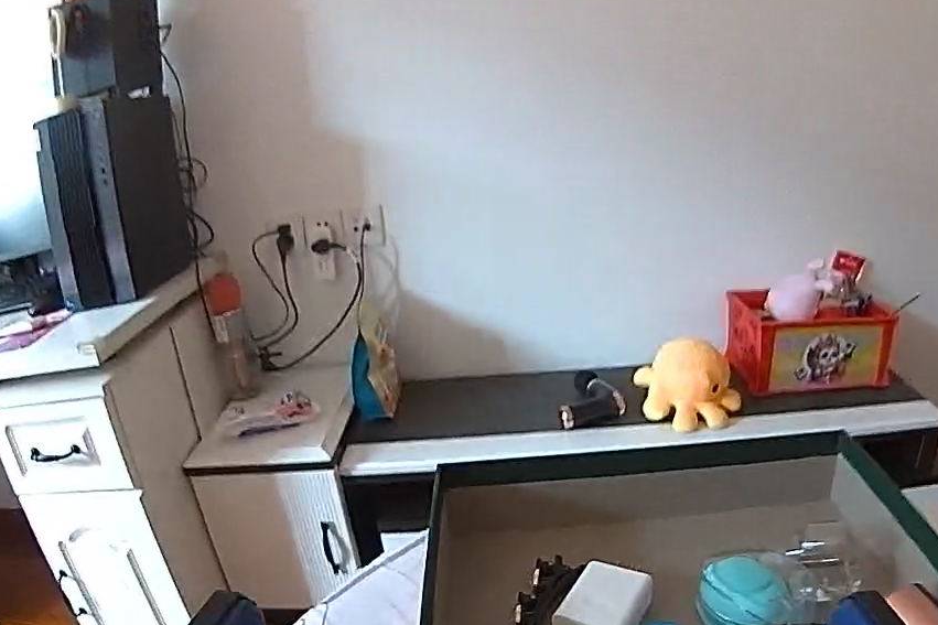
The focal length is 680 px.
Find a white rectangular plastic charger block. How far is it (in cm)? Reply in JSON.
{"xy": [608, 597], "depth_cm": 35.0}
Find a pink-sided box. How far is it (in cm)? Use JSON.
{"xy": [688, 503], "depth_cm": 44.6}
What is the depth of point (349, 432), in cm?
125.4
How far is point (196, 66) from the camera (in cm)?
116.4
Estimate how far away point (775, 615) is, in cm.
32.2
